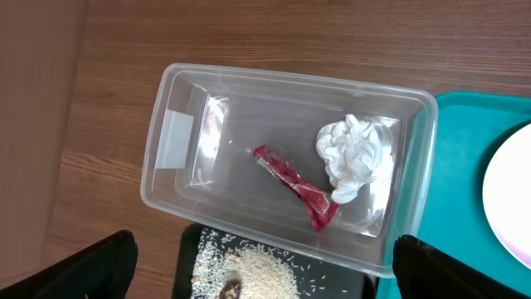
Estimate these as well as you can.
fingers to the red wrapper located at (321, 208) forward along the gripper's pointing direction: 8 inches
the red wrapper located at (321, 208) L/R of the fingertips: right
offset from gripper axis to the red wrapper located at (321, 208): right: 3 inches / down: 6 inches
